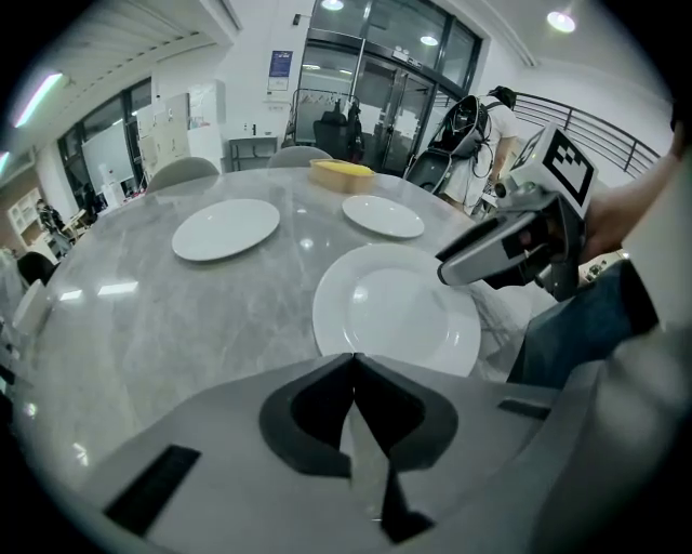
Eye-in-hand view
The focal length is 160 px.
Measured in 3D, the distance from pixel 373,264 to pixel 296,130 is 133.8 in.
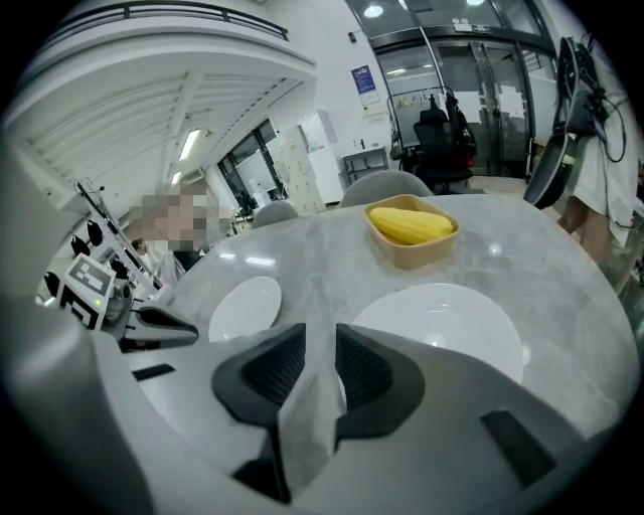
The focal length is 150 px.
Measured in 3D, the distance from pixel 260,202 to pixel 445,237 is 181.7 in.
